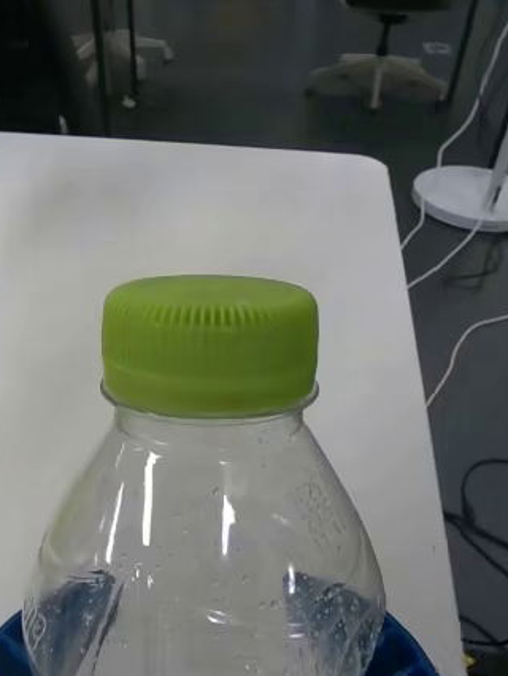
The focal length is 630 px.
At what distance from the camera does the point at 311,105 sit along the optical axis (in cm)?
326.1

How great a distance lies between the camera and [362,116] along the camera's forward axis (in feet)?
10.344

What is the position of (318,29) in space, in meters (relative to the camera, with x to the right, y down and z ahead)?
(0.420, -2.059, 4.425)

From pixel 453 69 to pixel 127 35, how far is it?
5.608 feet

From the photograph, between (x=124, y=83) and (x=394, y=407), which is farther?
(x=124, y=83)

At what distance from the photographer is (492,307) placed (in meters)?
1.893

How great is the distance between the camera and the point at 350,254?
0.639 m

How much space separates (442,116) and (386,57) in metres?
0.439

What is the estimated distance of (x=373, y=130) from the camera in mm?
3028

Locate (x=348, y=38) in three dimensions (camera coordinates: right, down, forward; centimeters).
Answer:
(59.2, -189.7, 421.8)

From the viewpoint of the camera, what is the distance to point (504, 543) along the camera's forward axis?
1.238 m

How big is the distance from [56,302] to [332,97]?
3114mm

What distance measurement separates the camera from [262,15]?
184.67 inches

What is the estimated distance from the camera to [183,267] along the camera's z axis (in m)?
0.605

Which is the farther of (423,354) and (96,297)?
(423,354)

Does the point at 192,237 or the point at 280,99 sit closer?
the point at 192,237

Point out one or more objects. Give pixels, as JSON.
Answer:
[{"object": "bottle", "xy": [208, 586]}]

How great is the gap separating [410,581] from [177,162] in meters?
0.594
